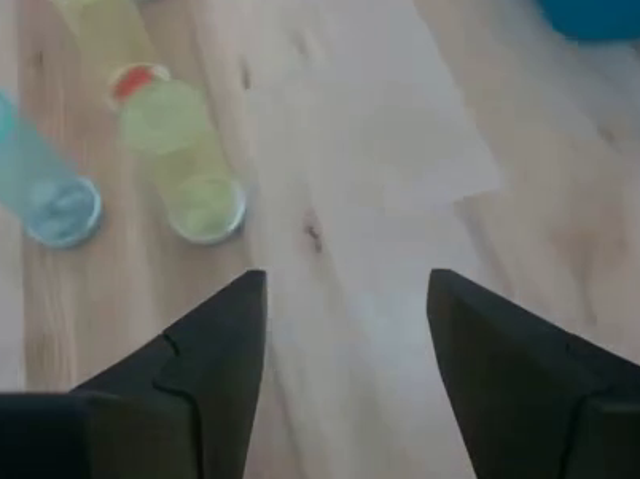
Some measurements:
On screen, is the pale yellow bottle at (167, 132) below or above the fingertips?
above
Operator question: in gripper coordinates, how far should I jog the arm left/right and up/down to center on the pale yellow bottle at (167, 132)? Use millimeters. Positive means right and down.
[-45, -25]
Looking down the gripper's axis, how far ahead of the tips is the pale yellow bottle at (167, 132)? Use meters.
0.036
